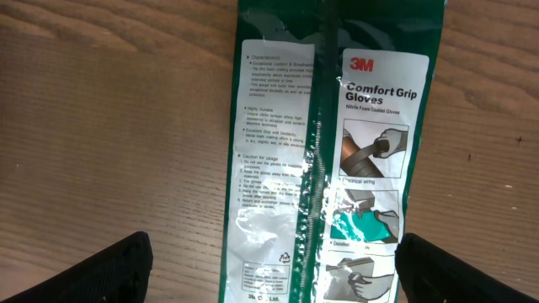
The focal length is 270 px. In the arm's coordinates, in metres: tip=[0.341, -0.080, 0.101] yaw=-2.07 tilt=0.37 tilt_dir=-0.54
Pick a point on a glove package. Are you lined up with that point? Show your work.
Glove package: pixel (335, 57)
Where the gripper would land: (268, 188)
Gap right in the picture ≈ 0.044 m
Gap up in the picture ≈ 0.089 m
Picture right, in the arm's axes = (cos(yaw), sin(yaw)) = (cos(-2.07), sin(-2.07)) = (-0.479, -0.878)
Picture up, in the arm's axes = (-sin(yaw), cos(yaw)) = (0.878, -0.479)
Move = gap right · picture right + gap up · picture up = 0.044 · (-0.479, -0.878) + 0.089 · (0.878, -0.479) = (0.057, -0.081) m
Goal = tip + move = (0.341, -0.080) + (0.057, -0.081) = (0.398, -0.161) m
Distance to move = √(0.057² + (-0.081)²) = 0.099 m
Lined up (within 0.02 m)? 0.099 ≥ 0.02, so no
